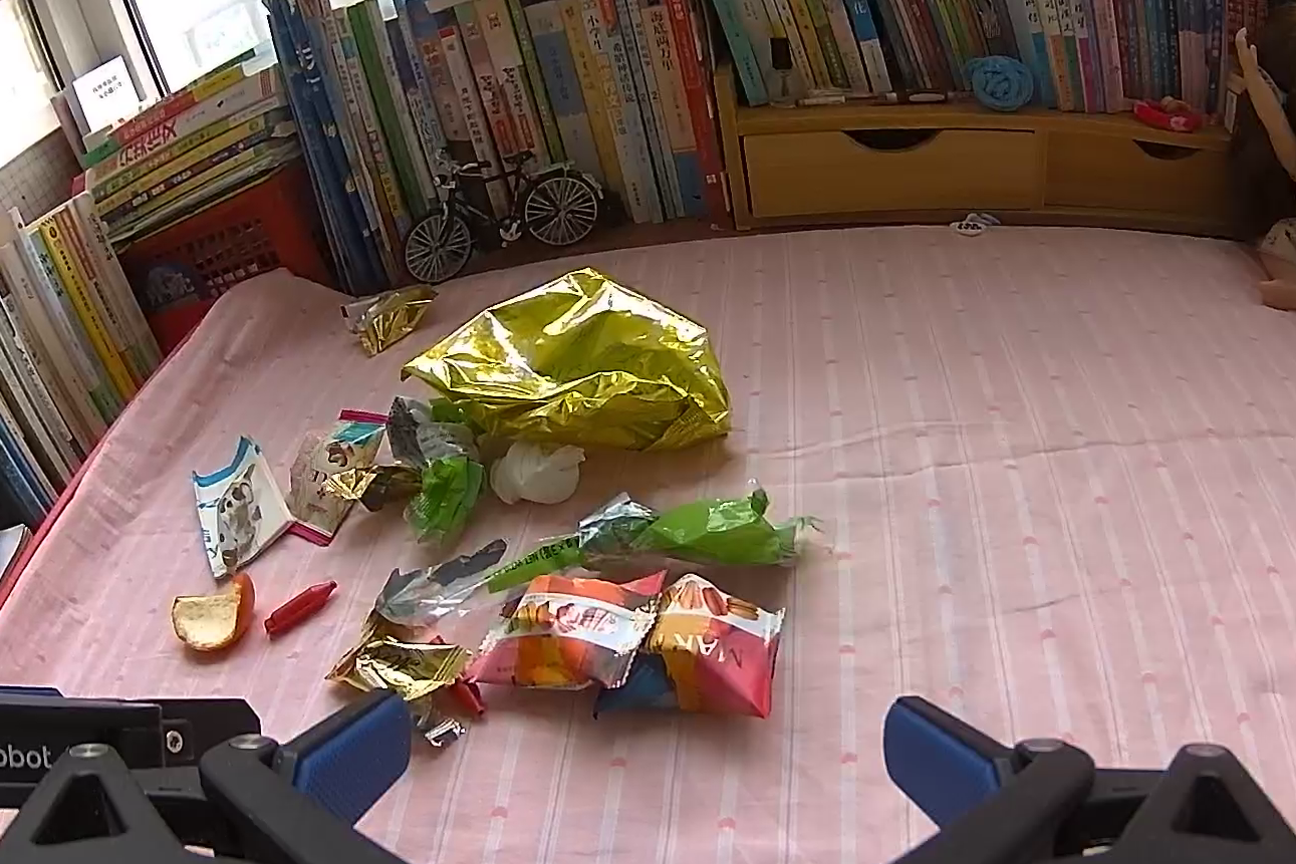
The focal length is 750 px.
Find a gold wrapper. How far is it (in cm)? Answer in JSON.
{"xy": [396, 666], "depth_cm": 29.6}
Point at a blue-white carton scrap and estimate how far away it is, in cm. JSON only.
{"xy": [233, 509], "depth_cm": 41.9}
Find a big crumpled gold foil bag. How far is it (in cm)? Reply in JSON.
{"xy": [583, 359], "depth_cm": 38.9}
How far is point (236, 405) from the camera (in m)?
0.527
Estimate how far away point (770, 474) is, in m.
0.367
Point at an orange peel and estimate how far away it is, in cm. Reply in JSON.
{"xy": [211, 620], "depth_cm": 36.0}
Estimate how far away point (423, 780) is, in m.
0.283
